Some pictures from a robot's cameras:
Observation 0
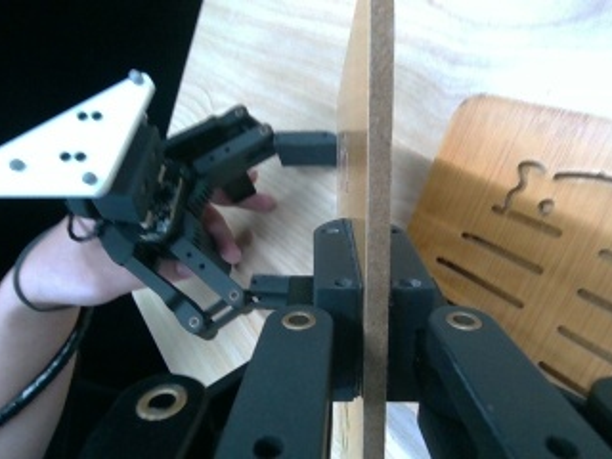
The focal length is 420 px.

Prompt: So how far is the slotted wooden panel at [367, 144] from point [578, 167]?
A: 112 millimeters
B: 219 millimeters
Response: A

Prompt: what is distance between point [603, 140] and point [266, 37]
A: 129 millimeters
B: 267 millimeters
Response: B

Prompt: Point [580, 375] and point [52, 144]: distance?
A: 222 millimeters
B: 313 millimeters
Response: A

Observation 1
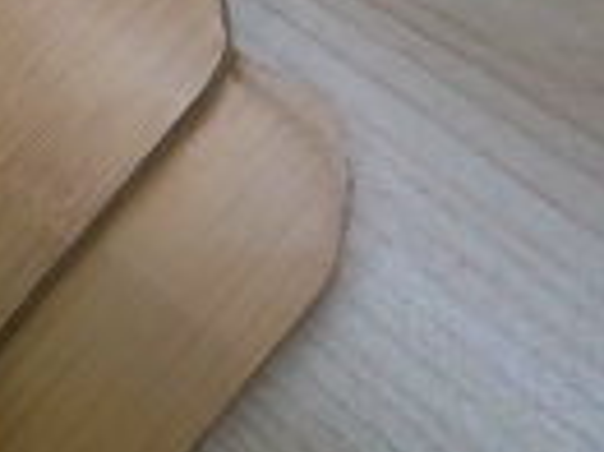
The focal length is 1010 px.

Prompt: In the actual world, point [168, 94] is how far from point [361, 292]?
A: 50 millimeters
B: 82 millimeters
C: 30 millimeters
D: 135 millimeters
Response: C

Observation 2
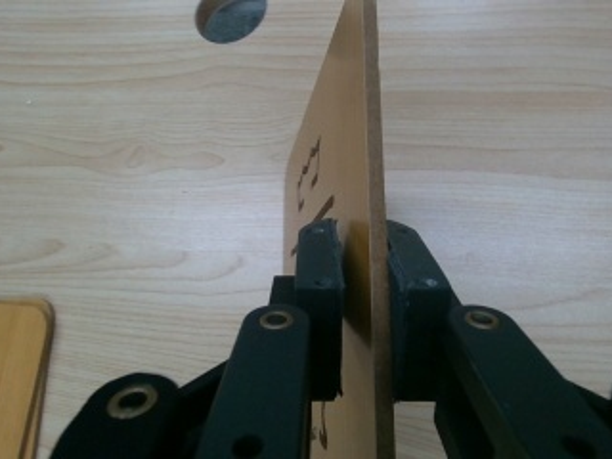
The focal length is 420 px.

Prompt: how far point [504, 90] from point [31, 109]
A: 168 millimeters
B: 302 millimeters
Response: B

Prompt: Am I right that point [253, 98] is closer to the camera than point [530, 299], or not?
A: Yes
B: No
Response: B

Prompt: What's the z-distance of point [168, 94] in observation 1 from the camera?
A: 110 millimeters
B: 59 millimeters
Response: A

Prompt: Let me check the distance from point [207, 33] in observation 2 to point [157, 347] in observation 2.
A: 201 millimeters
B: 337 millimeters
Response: A

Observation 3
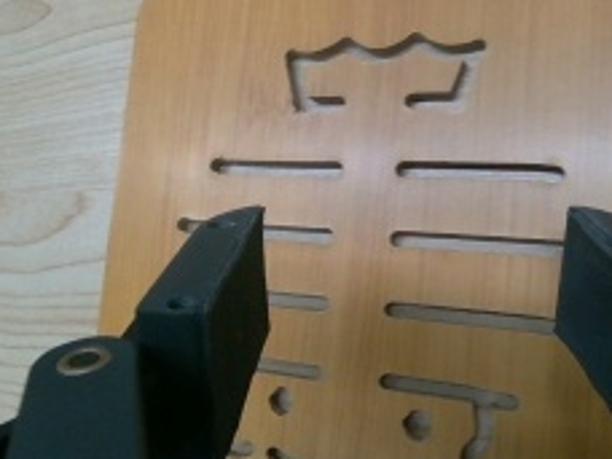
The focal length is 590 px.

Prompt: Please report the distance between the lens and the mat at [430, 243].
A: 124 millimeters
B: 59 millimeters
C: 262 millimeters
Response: A

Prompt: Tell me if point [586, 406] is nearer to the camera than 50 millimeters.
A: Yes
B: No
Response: B

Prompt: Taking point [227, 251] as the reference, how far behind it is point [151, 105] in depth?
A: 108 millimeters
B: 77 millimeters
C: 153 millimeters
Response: B

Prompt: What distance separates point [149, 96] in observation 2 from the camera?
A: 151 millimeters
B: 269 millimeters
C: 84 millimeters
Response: B

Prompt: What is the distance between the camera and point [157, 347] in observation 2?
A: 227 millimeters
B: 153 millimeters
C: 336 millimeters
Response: A

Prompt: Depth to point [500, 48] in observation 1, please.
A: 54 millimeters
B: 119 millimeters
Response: B

